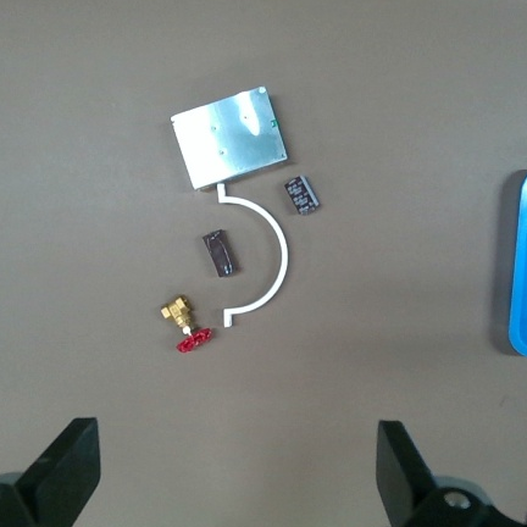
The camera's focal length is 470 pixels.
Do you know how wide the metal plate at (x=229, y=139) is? 129 millimetres
